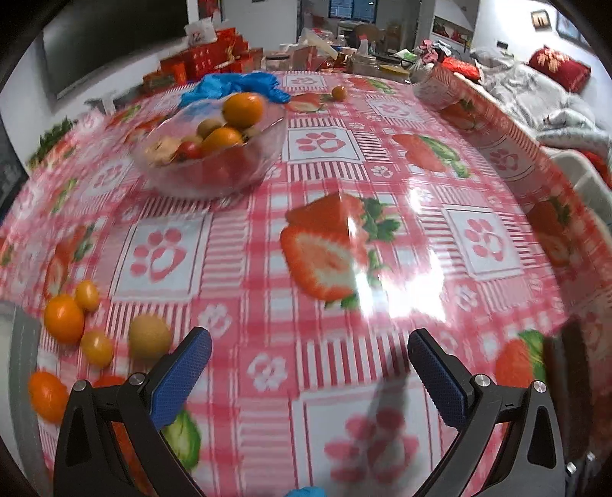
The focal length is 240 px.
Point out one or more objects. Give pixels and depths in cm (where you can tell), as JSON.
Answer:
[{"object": "kiwi", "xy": [149, 337], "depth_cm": 9.1}, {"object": "glass bowl", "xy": [214, 152]}]

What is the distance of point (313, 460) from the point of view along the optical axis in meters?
0.08

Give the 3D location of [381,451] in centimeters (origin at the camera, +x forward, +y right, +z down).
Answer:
(8.3, 3.6, 9.2)

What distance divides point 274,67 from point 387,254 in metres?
0.95

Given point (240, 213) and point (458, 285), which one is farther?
point (240, 213)

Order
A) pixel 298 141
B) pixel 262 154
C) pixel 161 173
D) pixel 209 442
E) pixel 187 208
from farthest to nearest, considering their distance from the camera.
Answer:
pixel 298 141 → pixel 187 208 → pixel 262 154 → pixel 161 173 → pixel 209 442

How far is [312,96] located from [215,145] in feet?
0.72

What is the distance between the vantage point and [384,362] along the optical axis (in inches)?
4.25

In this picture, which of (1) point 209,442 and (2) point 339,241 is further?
(2) point 339,241

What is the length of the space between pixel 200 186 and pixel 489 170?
31.1 cm

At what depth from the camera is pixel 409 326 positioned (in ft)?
0.39

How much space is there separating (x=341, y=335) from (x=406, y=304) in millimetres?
42

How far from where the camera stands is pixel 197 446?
0.264ft

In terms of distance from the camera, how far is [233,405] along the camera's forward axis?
9.5 centimetres

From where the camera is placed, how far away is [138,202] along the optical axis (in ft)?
0.54

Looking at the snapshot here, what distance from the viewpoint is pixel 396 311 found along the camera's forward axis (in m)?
0.12

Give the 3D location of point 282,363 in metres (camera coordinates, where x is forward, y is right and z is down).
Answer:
(0.108, -0.013, 0.049)

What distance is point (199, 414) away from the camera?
0.297 feet
